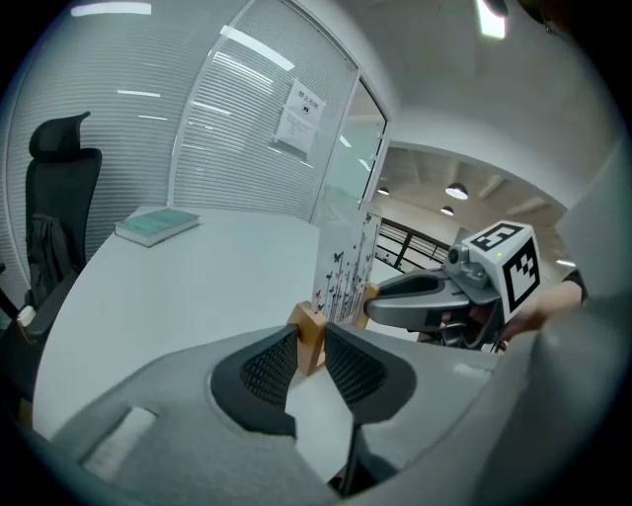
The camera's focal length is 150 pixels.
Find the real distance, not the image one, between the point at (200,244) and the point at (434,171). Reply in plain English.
It comes to 553.2 cm.
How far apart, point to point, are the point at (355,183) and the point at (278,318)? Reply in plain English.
It's about 195.9 cm.
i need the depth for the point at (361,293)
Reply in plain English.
14.5 cm.
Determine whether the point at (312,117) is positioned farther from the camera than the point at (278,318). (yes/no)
Yes.
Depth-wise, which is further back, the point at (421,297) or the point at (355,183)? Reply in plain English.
The point at (355,183) lies farther out.
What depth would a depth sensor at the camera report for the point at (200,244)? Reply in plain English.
Close to 37.9 cm.
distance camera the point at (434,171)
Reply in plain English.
Around 344.9 cm.
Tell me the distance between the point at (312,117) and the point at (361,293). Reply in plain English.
About 133.8 cm, straight-line.
